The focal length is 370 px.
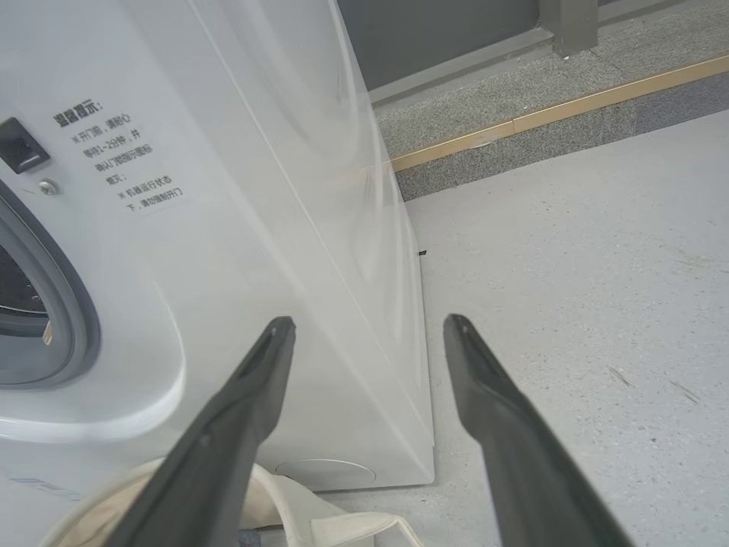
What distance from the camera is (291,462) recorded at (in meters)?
0.392

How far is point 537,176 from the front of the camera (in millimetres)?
854

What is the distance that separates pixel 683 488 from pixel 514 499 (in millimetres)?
486

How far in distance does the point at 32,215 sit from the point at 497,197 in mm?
816

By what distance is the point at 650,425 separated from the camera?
16.93 inches

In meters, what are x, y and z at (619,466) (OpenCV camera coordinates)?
(0.299, 0.225, 0.410)

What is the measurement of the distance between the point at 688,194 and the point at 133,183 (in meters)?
0.854

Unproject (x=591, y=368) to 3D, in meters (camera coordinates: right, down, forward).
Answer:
(0.318, 0.133, 0.508)

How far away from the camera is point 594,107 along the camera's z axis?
31.56 inches

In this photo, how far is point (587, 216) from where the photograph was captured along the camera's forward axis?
716mm

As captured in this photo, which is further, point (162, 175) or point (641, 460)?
point (641, 460)

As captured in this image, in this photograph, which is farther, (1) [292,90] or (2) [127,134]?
(1) [292,90]

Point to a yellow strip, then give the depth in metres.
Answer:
(607,99), 0.790 metres

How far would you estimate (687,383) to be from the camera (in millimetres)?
448

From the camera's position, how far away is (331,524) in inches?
11.69

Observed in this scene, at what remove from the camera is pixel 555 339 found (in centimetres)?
55.8

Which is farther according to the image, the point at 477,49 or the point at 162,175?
the point at 477,49

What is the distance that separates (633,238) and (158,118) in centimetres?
73.3
